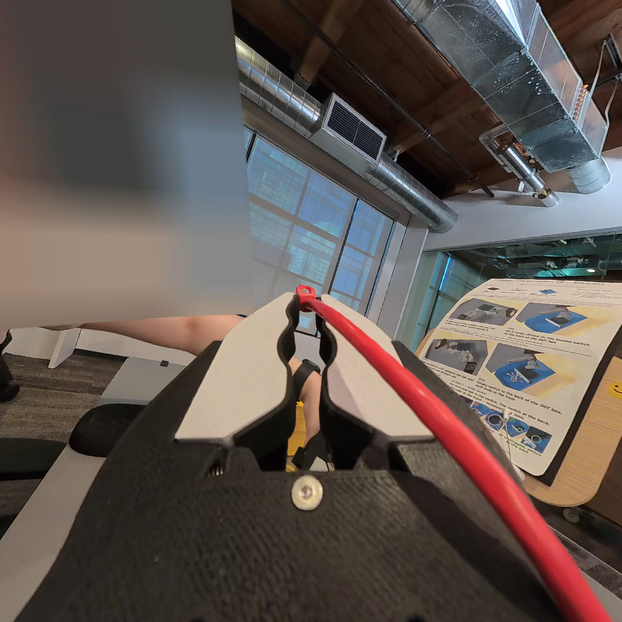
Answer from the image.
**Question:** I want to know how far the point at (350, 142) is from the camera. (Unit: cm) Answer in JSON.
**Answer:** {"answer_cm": 245.8}

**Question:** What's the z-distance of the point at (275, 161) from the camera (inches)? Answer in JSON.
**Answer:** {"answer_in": 121.9}

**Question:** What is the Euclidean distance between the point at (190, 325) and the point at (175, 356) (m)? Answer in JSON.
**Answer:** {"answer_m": 2.692}

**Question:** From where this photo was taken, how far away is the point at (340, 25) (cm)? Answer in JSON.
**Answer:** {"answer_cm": 197.1}

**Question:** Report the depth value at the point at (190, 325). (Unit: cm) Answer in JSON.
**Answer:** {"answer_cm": 43.7}

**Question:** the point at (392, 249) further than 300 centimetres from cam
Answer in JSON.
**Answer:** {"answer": true}

